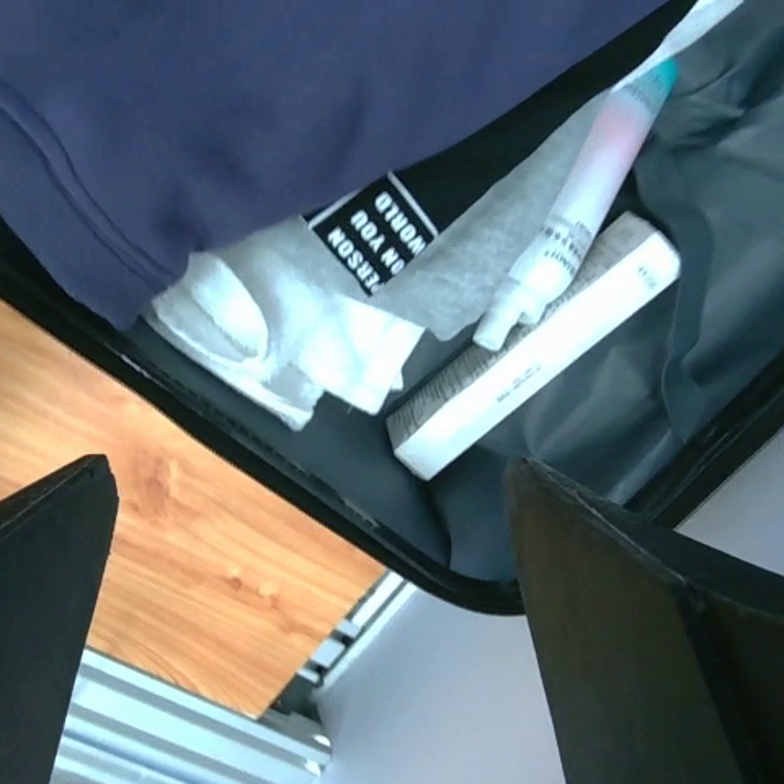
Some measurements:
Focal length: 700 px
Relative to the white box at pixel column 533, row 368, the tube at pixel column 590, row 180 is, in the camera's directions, 1.7 cm right, 8.4 cm up and 3.0 cm back.
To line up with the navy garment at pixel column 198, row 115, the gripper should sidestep left.
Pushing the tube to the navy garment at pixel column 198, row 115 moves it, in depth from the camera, closer
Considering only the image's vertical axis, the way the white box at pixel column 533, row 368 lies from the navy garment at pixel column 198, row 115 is down.
